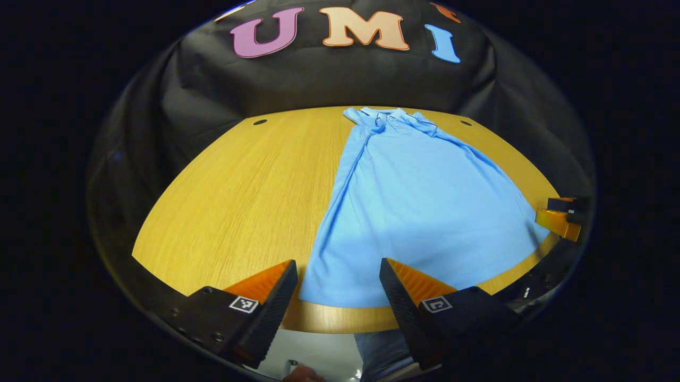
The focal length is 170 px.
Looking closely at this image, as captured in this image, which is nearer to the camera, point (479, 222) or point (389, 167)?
point (479, 222)

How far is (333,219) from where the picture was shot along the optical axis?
0.195 m

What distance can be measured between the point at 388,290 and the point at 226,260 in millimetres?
177

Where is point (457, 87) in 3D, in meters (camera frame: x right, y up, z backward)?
(0.532, 0.541, -0.472)

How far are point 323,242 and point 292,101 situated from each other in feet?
2.149

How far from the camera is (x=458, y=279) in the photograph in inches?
4.77

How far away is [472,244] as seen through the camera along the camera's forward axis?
0.484ft

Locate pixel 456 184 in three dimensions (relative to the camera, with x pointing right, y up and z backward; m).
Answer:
(0.186, 0.015, -0.225)

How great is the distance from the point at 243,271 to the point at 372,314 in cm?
14.0

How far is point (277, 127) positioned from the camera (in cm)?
45.7

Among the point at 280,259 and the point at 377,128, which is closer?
the point at 280,259

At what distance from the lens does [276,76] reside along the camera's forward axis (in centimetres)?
46.9

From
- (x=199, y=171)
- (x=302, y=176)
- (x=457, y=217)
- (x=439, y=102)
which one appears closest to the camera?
(x=457, y=217)

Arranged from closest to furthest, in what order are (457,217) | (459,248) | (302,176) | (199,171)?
(459,248)
(457,217)
(302,176)
(199,171)

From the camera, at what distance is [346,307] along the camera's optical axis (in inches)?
4.69

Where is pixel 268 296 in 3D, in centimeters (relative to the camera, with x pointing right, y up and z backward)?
(-4.4, -7.3, -8.0)

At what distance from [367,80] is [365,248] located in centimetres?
66.5

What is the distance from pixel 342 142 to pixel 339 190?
0.165 meters

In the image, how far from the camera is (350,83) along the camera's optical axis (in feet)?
1.720

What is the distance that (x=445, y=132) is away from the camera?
1.313ft

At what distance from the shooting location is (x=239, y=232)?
7.24 inches

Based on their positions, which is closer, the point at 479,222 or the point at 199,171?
the point at 479,222

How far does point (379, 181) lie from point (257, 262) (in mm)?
200
